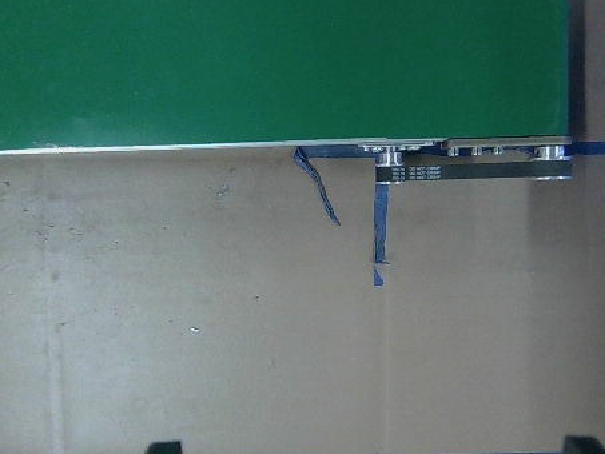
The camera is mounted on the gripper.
Operator: How far is the spot at (560, 321) located from the spot at (600, 167)? Use millimetres. Answer in JSON.
Robot: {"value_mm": 120}
Operator: How far is the spot at (460, 405) located from the spot at (590, 76)? Use millimetres. Answer in JSON.
Robot: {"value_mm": 265}
Operator: How far is the spot at (207, 310) located from the spot at (556, 176)? Use millimetres. Answer in JSON.
Robot: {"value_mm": 264}
Operator: How far off is the spot at (600, 167) from whoever took this picture? Use millimetres. Answer in JSON.
Robot: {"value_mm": 456}
